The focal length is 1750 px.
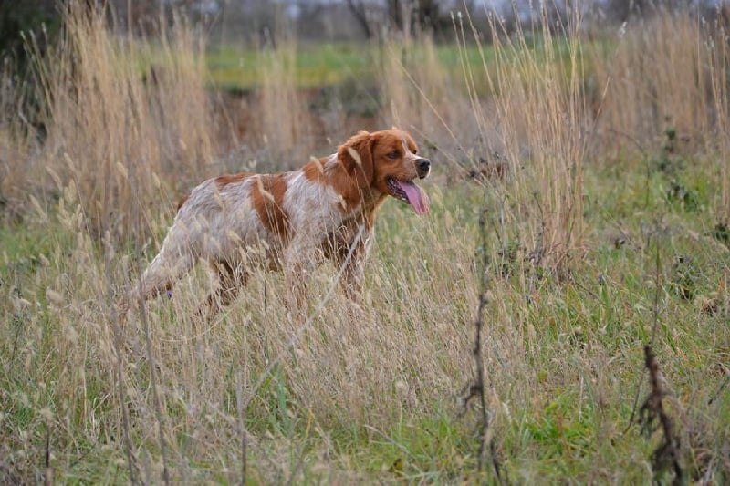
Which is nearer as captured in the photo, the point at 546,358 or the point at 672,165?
the point at 546,358

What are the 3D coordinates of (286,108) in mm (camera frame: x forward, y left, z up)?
(16922, 765, 1308)

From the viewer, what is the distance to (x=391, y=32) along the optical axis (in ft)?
58.0

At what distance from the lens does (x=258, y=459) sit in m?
5.73

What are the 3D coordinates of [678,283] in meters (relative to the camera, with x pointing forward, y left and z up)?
(8.60, -1.54, -0.20)

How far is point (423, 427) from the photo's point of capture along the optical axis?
6.15 metres

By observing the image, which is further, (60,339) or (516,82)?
(516,82)

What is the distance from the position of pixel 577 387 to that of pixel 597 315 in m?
1.35

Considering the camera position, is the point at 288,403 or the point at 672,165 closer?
the point at 288,403

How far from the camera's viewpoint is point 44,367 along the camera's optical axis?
7289 millimetres

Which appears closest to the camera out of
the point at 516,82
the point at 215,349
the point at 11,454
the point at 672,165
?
the point at 11,454

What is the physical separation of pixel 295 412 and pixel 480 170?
2578mm

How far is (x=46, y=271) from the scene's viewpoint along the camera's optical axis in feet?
32.4

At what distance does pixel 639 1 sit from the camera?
22.9 metres

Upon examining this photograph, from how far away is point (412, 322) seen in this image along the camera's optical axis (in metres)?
7.09

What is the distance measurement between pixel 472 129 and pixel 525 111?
7.40 meters

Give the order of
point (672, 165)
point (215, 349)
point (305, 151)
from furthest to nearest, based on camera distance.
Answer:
point (305, 151) > point (672, 165) > point (215, 349)

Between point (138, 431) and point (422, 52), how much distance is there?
11.4 m

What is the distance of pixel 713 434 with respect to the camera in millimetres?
5523

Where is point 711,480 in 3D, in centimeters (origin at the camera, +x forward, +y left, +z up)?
(519, -103, -71)

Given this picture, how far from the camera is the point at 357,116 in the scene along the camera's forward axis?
2348 cm

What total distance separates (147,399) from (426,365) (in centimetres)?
111

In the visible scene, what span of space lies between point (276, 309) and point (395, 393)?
2.51 feet
